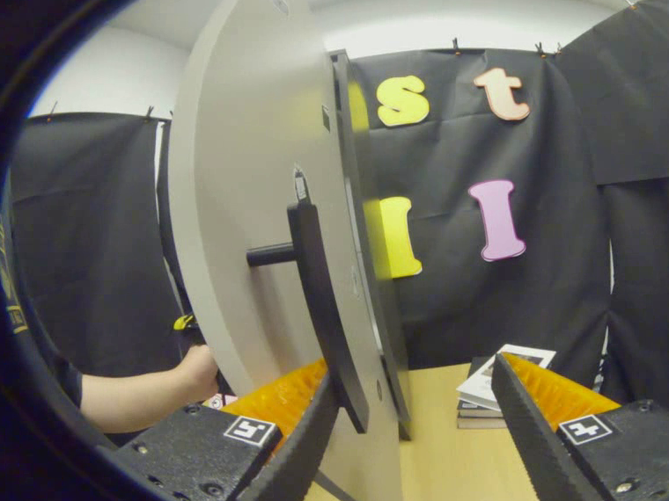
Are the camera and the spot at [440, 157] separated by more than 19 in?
yes
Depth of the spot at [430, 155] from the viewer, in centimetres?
87.8 cm
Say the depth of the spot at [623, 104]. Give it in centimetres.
42.3 cm
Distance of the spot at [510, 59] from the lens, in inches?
26.9 in
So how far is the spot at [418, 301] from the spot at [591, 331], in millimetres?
780 mm
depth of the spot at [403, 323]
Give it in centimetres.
96.8 cm
